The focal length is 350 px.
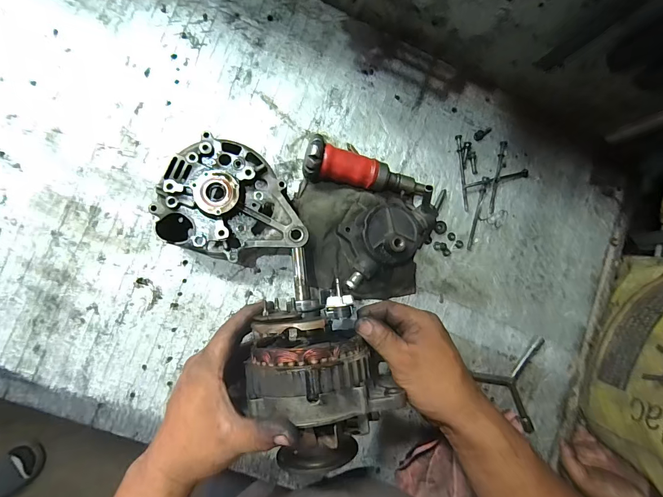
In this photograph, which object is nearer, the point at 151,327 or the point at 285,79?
the point at 151,327

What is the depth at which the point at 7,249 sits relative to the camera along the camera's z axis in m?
0.384

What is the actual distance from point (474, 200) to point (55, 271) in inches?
20.40

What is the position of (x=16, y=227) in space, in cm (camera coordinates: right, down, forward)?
(-35.4, -2.3, 38.9)

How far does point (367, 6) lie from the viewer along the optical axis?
0.433 metres

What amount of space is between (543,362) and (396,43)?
47.5 centimetres

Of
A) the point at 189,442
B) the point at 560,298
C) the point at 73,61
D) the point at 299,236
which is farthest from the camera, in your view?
the point at 560,298

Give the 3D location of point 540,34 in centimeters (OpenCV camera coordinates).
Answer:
(22.9, -23.4, 37.7)

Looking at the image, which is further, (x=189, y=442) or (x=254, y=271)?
(x=254, y=271)

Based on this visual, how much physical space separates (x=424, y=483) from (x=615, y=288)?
38.5cm

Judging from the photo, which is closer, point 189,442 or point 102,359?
point 189,442

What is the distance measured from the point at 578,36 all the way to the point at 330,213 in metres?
0.319

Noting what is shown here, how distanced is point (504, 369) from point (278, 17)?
1.799 ft

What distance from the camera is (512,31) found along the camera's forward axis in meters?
0.393

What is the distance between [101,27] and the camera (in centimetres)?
41.6

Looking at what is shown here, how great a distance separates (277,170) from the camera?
1.417ft

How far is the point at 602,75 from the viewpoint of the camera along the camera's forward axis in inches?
15.28

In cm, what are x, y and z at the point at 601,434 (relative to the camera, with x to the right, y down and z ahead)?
(34.7, 23.9, 44.4)

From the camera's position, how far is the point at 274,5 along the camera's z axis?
44.7 centimetres

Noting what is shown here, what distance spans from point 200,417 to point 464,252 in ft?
1.190

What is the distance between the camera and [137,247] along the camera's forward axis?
0.404m

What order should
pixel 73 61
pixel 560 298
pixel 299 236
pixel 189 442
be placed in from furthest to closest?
pixel 560 298
pixel 73 61
pixel 299 236
pixel 189 442

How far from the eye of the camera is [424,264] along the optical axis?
45.1 cm
